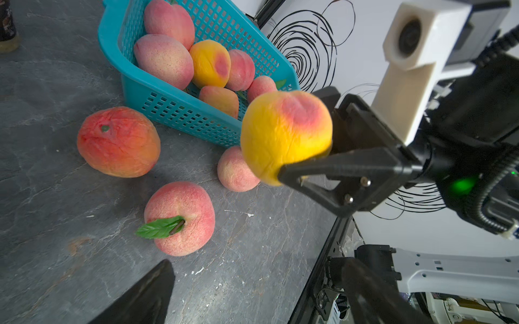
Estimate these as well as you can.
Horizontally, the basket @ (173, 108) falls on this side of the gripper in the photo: left
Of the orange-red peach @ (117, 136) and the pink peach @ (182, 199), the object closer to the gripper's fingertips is the pink peach.
